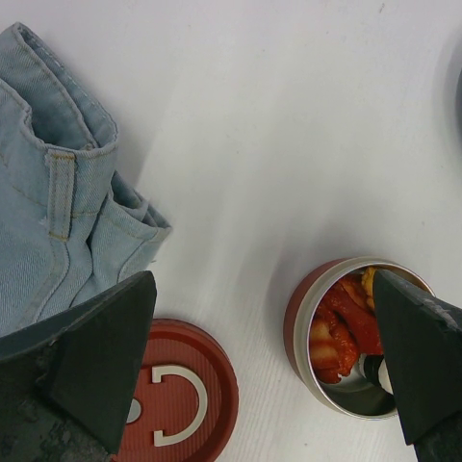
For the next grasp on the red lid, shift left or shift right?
left
